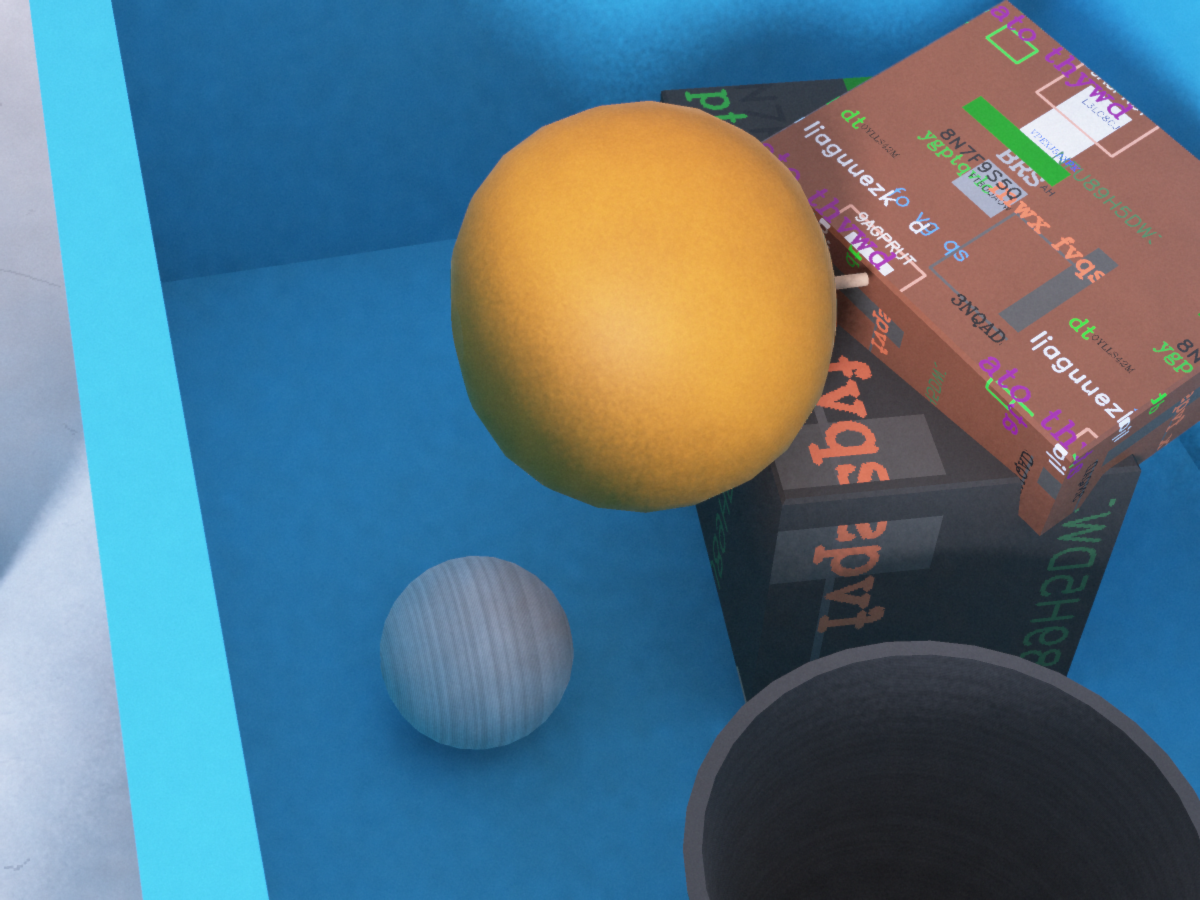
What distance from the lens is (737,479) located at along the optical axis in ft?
1.138

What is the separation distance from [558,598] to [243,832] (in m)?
0.236

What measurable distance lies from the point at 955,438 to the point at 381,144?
0.184m

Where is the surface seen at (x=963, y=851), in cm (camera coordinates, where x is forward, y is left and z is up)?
(35.8, -6.8, -7.5)

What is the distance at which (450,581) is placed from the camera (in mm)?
387

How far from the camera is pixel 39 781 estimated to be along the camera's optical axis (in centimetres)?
40.0

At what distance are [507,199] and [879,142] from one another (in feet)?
0.303

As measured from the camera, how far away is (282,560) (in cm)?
43.8

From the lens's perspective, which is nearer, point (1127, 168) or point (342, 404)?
point (1127, 168)

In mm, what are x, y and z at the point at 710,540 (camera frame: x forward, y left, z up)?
(434, -25, -20)

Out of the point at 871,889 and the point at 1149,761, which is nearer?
the point at 1149,761

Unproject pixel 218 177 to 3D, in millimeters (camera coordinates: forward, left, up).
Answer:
(480, 95, 68)

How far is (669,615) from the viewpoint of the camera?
16.99 inches

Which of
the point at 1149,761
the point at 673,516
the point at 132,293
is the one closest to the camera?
the point at 132,293

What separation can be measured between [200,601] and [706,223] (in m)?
0.133

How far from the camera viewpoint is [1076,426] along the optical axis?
1.155ft

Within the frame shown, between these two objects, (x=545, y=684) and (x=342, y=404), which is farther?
(x=342, y=404)

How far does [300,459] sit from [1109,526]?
0.622 ft

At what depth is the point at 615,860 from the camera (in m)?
0.389

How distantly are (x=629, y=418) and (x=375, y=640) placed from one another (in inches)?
4.79

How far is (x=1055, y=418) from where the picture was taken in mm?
353

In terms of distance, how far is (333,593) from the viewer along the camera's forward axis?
1.418 ft

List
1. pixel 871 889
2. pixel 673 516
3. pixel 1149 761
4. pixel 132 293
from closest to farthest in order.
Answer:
1. pixel 132 293
2. pixel 1149 761
3. pixel 871 889
4. pixel 673 516
